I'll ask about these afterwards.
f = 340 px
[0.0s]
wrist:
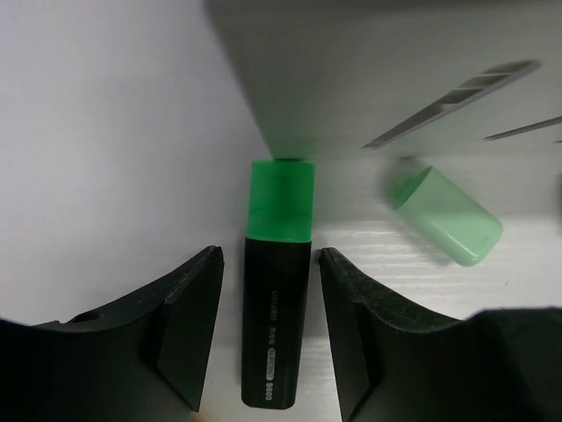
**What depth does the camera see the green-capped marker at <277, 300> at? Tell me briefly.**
The camera is 0.138 metres from the green-capped marker at <277, 300>.

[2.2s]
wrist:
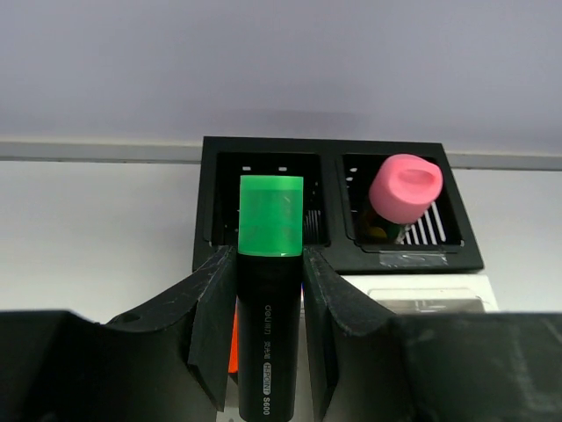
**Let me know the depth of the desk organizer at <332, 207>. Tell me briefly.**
Depth: 0.233 metres.

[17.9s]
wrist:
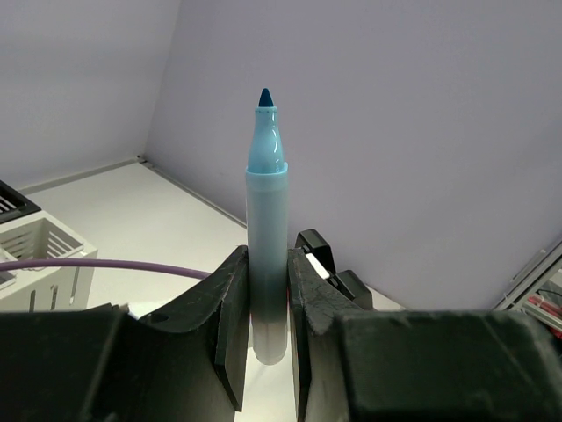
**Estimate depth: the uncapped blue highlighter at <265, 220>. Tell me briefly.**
Roughly 0.121 metres from the viewpoint.

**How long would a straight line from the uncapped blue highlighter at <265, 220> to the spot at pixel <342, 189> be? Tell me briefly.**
Best guess: 0.757 metres.

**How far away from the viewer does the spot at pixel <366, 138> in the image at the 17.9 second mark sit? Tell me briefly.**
I'd say 0.795 metres.

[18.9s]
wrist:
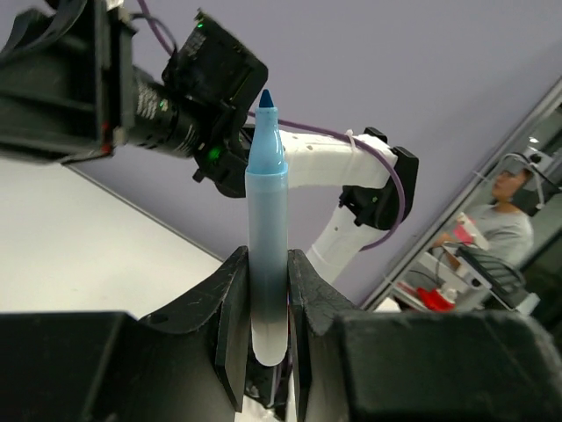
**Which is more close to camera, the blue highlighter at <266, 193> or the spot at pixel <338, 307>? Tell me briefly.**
The spot at pixel <338, 307> is closer.

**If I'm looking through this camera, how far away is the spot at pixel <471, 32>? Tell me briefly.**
Roughly 0.707 metres.

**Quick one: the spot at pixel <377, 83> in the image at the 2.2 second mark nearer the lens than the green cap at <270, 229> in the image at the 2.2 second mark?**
No.

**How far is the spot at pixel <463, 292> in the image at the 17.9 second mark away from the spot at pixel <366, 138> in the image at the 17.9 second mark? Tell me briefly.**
Approximately 0.447 metres.

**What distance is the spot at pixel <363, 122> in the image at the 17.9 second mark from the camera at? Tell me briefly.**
Depth: 0.785 metres.

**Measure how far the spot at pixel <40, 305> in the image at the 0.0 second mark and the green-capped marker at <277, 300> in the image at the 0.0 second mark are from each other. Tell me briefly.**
Close to 0.109 metres.

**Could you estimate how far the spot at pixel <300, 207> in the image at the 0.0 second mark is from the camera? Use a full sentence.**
The spot at pixel <300, 207> in the image at the 0.0 second mark sits about 0.135 metres away.

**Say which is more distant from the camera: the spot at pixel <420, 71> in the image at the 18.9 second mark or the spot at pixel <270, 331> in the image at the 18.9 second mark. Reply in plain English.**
The spot at pixel <420, 71> in the image at the 18.9 second mark, by depth.

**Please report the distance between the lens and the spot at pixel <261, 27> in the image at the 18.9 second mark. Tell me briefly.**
It's about 0.725 metres away.

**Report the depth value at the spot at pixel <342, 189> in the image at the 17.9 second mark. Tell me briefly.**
0.859 metres.

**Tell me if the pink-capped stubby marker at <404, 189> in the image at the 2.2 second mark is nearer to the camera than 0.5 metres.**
Yes.

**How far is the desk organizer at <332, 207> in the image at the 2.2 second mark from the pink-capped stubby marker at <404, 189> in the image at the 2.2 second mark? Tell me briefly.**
Estimated: 0.048 metres.

